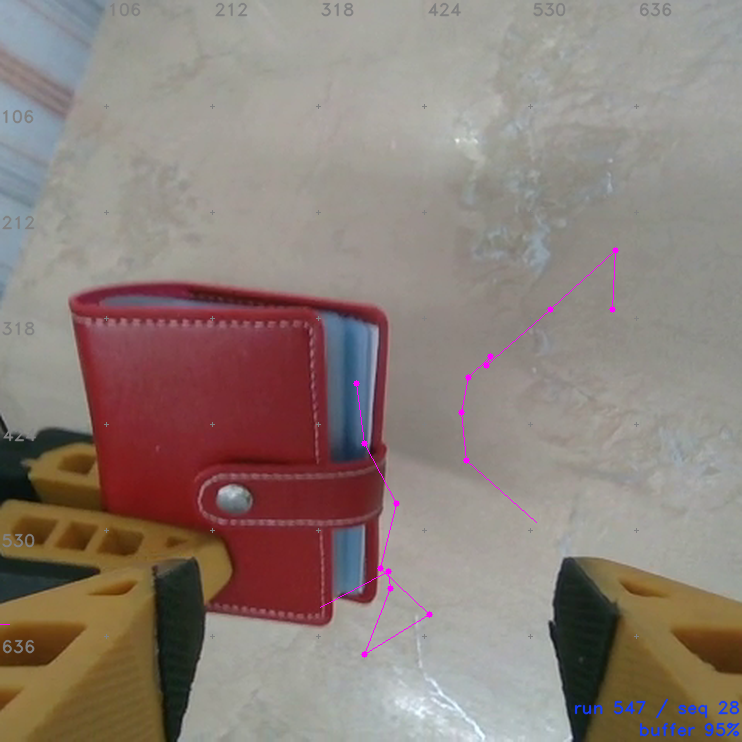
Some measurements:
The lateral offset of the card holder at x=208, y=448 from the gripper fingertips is 4.6 centimetres left.
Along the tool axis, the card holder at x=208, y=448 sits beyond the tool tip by 6.6 centimetres.
